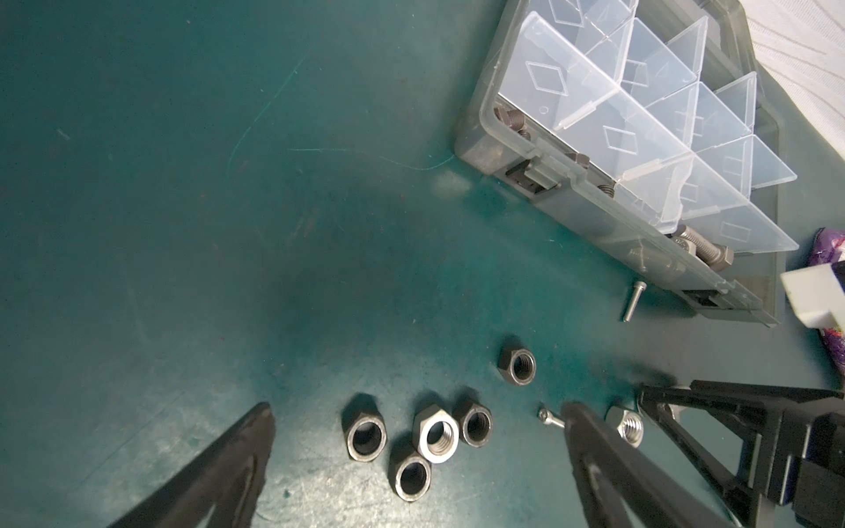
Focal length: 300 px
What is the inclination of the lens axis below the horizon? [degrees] 67 deg
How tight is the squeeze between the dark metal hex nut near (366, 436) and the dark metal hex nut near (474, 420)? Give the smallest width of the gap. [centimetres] 4 cm
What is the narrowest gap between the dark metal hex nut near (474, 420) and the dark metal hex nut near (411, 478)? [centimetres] 2 cm
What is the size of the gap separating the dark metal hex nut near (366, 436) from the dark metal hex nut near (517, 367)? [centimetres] 8 cm
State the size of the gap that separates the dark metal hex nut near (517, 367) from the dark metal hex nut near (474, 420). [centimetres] 2 cm
